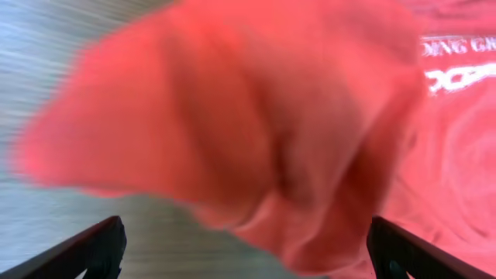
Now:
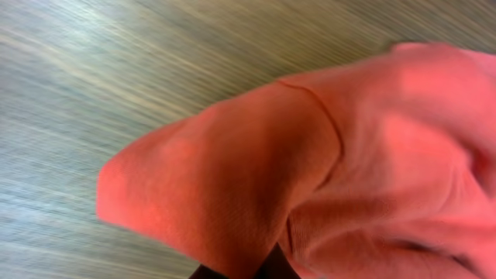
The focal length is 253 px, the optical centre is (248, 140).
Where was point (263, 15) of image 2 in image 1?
out of view
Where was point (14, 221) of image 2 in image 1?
out of view
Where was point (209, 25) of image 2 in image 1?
out of view
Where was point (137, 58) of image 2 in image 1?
out of view
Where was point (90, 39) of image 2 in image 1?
out of view
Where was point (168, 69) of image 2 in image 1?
out of view
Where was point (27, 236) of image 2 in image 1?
out of view
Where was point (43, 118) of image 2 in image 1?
out of view
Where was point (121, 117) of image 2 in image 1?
out of view
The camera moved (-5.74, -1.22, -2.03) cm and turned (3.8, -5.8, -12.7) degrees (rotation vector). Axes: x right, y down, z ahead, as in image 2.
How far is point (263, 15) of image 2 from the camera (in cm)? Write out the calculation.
Match in image 1: out of view, so can't triangulate
Depth by eye ≈ 13.4 cm
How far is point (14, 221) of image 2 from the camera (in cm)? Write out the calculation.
Match in image 1: out of view, so can't triangulate
Depth by eye ≈ 13.4 cm
